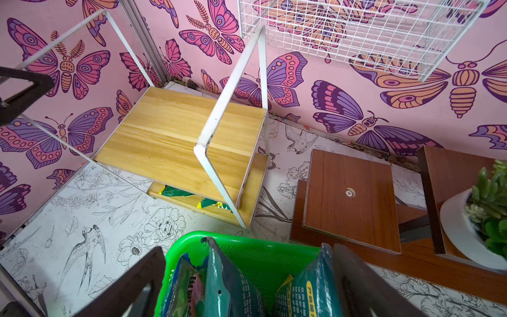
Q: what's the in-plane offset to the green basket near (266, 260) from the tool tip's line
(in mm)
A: 35 millimeters to the right, then 265 millimeters down
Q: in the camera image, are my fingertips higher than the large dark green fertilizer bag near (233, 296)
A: yes
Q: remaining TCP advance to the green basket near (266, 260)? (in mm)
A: 183 millimeters
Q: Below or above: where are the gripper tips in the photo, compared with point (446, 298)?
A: above
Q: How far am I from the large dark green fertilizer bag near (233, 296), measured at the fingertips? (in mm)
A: 85 millimeters
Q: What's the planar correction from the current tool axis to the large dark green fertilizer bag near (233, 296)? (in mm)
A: 14 millimeters to the left, then 81 millimeters down
